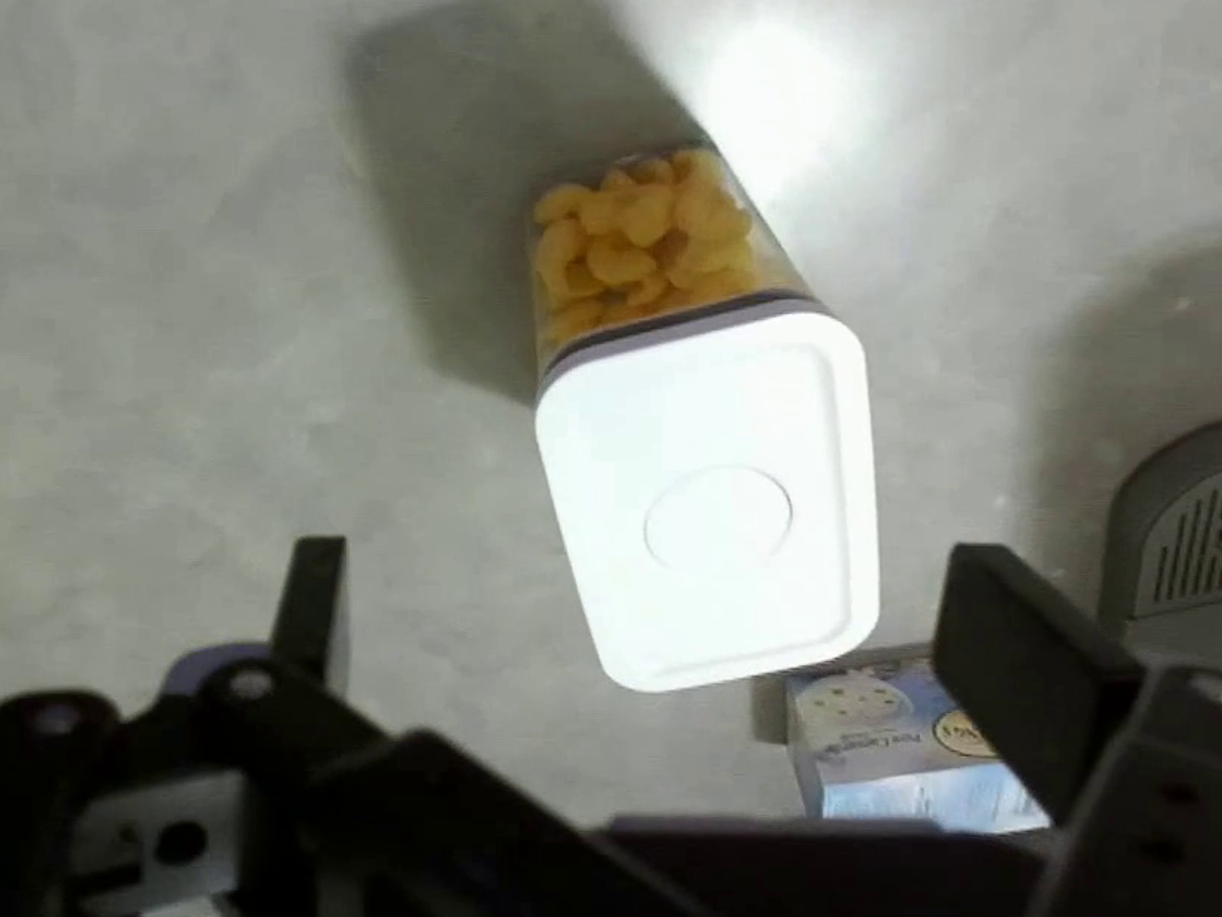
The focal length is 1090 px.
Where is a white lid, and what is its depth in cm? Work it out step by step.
Pixel: (703, 414)
Edges: (561, 530), (873, 464)
Apparent span = √((873 - 561)² + (530 - 464)²) = 319 px
True span ≈ 10.7 cm
Distance from the camera = focal length · true span / apparent span = 1090 · 10.7 / 319 = 36.6 cm
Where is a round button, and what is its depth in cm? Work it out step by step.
Pixel: (722, 511)
Edges: (646, 518), (791, 518)
Apparent span = 791 - 646 = 145 px
True span ≈ 5.1 cm
Distance from the camera = focal length · true span / apparent span = 1090 · 5.1 / 145 = 38.3 cm
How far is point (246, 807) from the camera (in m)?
0.114
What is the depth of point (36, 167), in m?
0.466
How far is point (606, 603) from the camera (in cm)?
40.4
